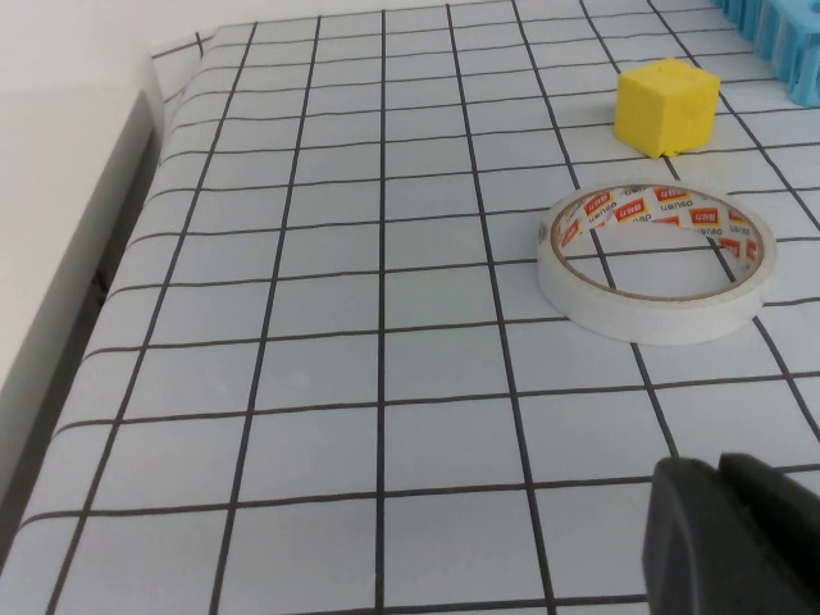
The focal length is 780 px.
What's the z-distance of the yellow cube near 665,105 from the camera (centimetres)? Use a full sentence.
From the lens, the yellow cube near 665,105 is about 40.7 centimetres away.
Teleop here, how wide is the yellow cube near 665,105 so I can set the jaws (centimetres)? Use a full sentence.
The yellow cube near 665,105 measures 5.1 centimetres across.
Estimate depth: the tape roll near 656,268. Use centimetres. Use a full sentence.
The estimated depth of the tape roll near 656,268 from the camera is 35.5 centimetres.
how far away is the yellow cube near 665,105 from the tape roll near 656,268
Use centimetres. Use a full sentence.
The tape roll near 656,268 and the yellow cube near 665,105 sit about 10.4 centimetres from each other.
